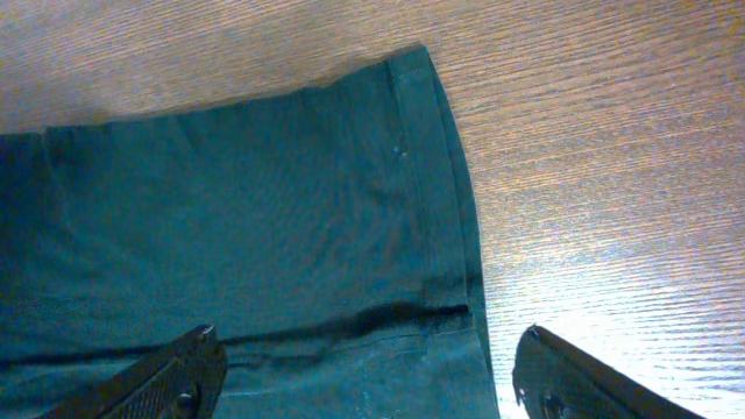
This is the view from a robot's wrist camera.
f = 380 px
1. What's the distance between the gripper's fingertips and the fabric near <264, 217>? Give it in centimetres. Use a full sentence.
The straight-line distance between the gripper tips and the fabric near <264, 217> is 16.6 centimetres.
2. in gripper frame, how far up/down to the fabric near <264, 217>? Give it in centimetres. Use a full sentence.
In the gripper's own frame, the vertical correction needed to align with the fabric near <264, 217> is 3.5 centimetres down.
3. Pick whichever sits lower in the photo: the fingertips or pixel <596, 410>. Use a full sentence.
In the photo, pixel <596, 410> appears lower than the fingertips.
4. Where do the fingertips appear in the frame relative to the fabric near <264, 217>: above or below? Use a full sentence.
In the frame, the fingertips are below the fabric near <264, 217>.
